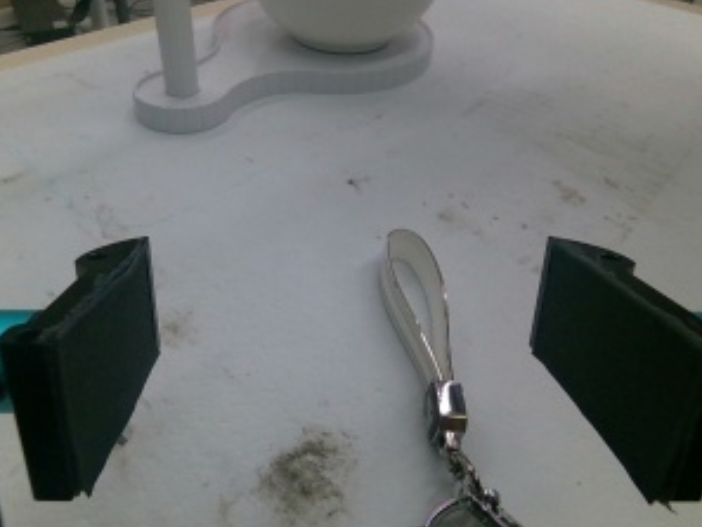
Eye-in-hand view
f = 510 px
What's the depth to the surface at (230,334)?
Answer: About 195 millimeters.
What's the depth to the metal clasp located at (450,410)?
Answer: About 164 millimeters.
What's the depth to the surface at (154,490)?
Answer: About 149 millimeters.
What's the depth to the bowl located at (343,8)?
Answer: About 320 millimeters.
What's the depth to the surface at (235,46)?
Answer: About 360 millimeters.
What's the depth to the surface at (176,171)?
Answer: About 266 millimeters.
